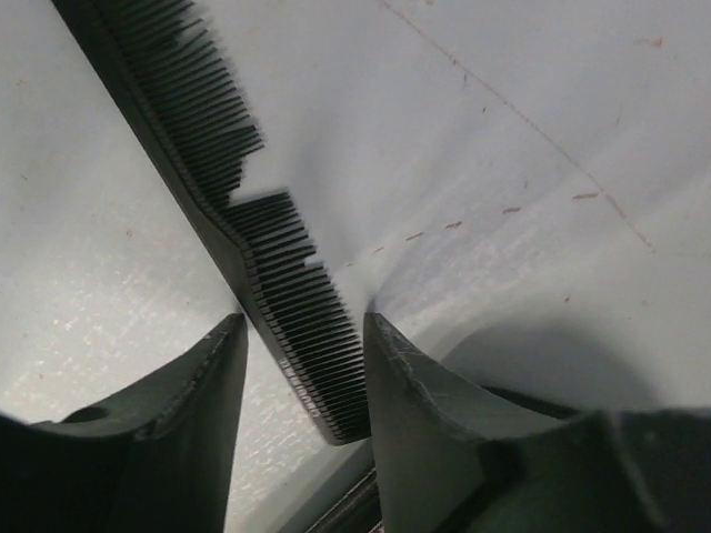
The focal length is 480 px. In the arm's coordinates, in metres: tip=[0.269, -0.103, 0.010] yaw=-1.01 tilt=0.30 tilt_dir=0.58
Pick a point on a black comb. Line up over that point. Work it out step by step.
Black comb: at (146, 38)
Going straight down, the gripper lands at: (302, 323)
Error right in the image ≈ -0.034 m
Error up in the image ≈ 0.083 m
Image right, in the arm's axes = (cos(yaw), sin(yaw)) = (cos(-1.01), sin(-1.01)) = (0.532, -0.847)
Image up, in the arm's axes = (-sin(yaw), cos(yaw)) = (0.847, 0.532)
Move = error right × image right + error up × image up = -0.034 × (0.532, -0.847) + 0.083 × (0.847, 0.532) = (0.052, 0.073) m
New position = tip + move = (0.269, -0.103) + (0.052, 0.073) = (0.321, -0.030) m
Distance to move = √(0.052² + 0.073²) = 0.090 m
Lined up already (within 0.02 m)? 0.090 ≥ 0.02, so no
